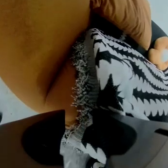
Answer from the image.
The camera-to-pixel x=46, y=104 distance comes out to 13 cm.
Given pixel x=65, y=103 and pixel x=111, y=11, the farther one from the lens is pixel x=111, y=11.
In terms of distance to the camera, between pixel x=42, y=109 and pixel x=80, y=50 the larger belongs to pixel x=80, y=50.
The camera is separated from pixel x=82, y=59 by 15 cm.
